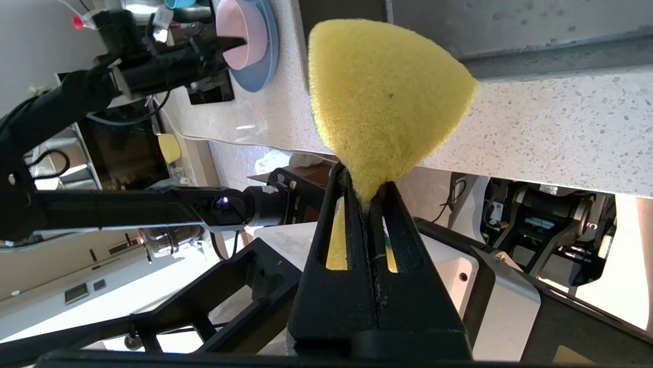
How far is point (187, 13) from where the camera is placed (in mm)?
888

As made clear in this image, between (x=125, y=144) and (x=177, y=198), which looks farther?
(x=125, y=144)

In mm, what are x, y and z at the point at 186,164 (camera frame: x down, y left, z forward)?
(-80, 560, 1329)

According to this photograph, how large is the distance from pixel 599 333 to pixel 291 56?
54.9 cm

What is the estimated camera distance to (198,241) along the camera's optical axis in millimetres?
1473

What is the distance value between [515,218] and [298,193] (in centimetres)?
68.0

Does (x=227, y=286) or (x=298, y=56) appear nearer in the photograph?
(x=227, y=286)

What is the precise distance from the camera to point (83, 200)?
0.513 meters

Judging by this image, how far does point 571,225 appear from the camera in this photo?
0.916m

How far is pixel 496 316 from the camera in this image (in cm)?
39.7

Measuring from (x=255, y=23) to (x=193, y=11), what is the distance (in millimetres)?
429

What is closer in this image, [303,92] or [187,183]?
[303,92]

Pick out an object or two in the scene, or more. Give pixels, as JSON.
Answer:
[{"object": "sponge", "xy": [384, 95]}]

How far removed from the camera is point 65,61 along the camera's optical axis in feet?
4.436

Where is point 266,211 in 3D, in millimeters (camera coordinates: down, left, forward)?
(56, 123, 685)

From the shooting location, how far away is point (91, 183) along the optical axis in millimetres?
1282

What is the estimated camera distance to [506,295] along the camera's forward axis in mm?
389

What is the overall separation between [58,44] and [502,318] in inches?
69.03
